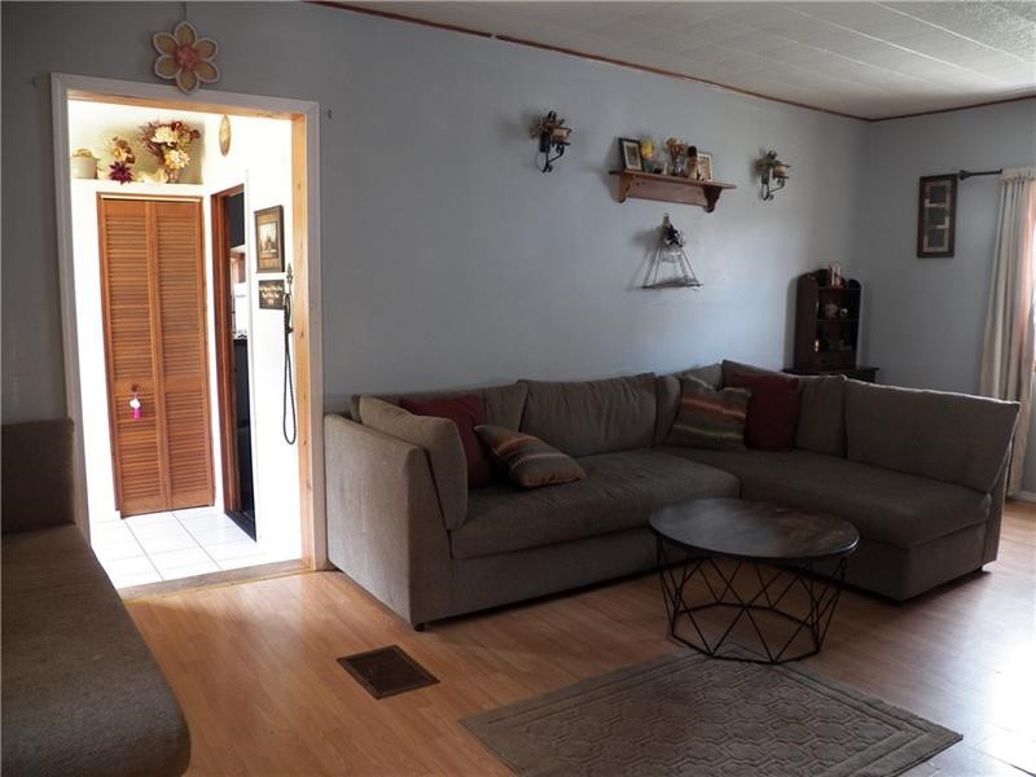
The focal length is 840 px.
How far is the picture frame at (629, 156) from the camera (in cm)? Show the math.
Edge pixels: (628, 138), (633, 171)
True size ≈ 18.1 cm
Size in the image = √((633 - 628)² + (171 - 138)²) = 33 px
Depth = focal length × true size / size in the image = 840 × 18.1 / 33 = 460.7 cm
